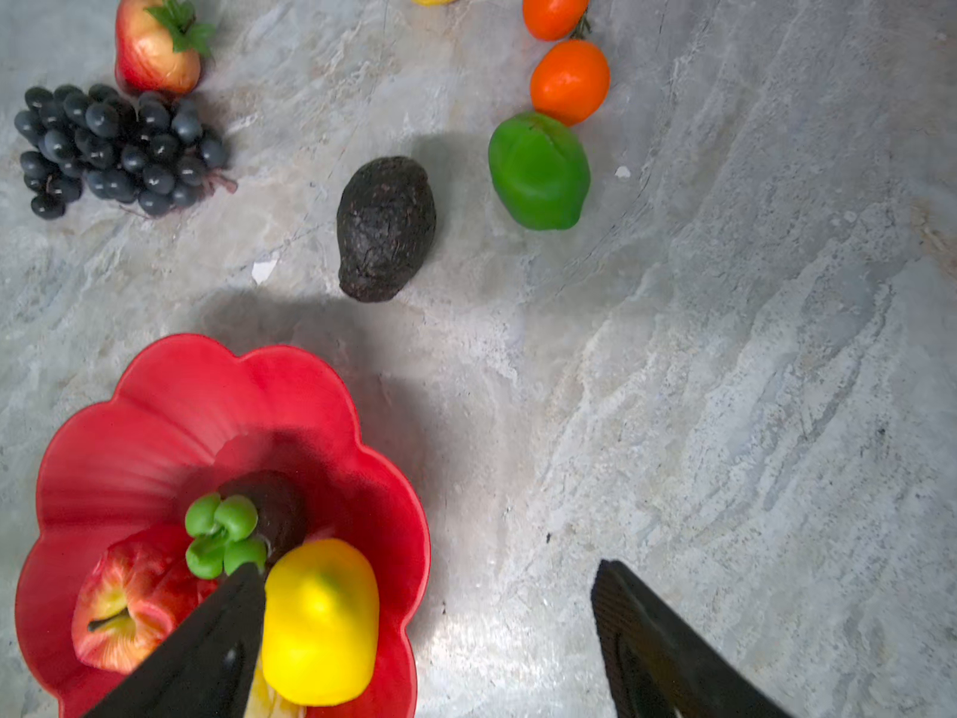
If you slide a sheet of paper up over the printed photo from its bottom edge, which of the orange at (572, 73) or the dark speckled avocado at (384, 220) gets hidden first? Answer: The dark speckled avocado
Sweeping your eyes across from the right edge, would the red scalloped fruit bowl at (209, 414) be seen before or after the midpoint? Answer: After
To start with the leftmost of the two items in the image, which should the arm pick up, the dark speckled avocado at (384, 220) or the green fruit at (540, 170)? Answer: The dark speckled avocado
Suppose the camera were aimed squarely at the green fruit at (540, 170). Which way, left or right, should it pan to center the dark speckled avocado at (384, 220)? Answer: Left
